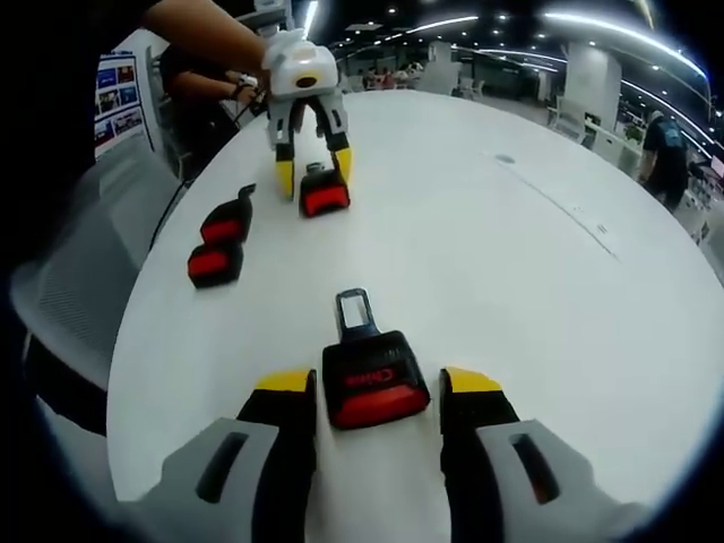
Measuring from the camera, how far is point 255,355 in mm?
149

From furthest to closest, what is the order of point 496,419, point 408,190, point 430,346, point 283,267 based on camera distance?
1. point 408,190
2. point 283,267
3. point 430,346
4. point 496,419

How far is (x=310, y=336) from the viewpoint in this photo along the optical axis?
6.24 inches

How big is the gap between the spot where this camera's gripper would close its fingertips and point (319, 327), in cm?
5.8

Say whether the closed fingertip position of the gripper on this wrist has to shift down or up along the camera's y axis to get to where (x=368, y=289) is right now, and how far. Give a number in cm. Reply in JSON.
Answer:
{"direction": "up", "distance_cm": 4.6}

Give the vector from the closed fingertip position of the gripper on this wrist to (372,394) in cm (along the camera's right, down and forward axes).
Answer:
(-0.2, -0.4, -2.6)

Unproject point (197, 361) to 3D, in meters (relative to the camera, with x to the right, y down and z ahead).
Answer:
(-0.137, 0.074, 0.144)

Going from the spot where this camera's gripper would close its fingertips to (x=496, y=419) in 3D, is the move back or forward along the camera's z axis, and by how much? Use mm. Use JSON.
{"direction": "back", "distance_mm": 64}

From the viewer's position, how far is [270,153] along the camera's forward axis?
1.643 ft

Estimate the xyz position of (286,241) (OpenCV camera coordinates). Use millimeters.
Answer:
(-86, -28, 237)

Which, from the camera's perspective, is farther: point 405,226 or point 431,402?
point 405,226

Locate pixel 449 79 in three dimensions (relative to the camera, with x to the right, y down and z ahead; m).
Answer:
(0.523, -1.230, 1.136)

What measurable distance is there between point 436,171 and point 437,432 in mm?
328

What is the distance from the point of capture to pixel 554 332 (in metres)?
0.14

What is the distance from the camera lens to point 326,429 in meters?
0.11

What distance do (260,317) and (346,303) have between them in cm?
7.2

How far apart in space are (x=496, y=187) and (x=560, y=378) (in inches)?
10.31

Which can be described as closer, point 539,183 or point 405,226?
point 405,226

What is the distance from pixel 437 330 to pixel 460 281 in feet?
0.16

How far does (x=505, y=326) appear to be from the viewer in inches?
5.83

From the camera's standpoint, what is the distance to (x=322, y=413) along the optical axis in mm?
120

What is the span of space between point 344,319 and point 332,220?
137 millimetres

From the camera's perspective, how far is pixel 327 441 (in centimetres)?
10.8

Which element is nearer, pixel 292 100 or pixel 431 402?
pixel 431 402

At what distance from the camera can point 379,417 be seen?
97mm

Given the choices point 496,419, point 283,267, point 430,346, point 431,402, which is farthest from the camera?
point 283,267

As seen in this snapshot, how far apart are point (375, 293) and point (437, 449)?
11.9 cm
